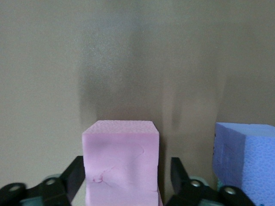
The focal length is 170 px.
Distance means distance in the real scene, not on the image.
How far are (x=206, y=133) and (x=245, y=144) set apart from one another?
0.185 feet

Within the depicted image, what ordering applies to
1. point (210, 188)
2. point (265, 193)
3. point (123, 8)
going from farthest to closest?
point (123, 8) > point (265, 193) > point (210, 188)

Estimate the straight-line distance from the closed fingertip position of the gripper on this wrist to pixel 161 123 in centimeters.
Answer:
6.0

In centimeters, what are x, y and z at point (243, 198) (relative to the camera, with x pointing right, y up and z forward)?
(5.9, -5.3, 9.3)

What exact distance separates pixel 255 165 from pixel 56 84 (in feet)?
0.667

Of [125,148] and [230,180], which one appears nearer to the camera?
[125,148]

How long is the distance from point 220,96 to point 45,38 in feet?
0.660

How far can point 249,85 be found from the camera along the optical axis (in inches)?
7.29

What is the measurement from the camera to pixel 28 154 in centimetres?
18.8

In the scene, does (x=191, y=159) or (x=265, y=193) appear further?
(x=191, y=159)

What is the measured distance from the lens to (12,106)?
0.183 meters

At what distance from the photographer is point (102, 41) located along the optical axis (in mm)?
178

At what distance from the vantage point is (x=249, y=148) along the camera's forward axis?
0.133 meters

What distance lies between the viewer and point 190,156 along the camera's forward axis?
7.56 inches

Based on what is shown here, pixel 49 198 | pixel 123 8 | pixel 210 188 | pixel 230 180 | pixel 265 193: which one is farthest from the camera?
pixel 123 8

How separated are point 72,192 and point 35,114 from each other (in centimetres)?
10.5

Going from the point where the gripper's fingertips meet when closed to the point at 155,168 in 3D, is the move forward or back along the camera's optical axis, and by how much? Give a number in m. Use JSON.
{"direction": "back", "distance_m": 0.032}

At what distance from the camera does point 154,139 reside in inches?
4.96

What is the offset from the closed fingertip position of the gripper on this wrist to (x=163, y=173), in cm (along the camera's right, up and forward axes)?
(3.9, -1.8, 2.9)

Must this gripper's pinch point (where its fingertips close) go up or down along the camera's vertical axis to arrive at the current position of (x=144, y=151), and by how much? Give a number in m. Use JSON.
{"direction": "up", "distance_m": 0.028}

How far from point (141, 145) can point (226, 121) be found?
119mm

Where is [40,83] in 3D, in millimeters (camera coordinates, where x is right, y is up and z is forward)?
(-107, 23, 181)

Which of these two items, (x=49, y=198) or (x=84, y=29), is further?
(x=84, y=29)

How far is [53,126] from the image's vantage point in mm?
186

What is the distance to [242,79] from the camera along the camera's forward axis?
7.26 inches

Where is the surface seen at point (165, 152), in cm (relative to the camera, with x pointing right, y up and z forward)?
(3.0, -5.5, 19.1)

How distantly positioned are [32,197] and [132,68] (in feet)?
0.455
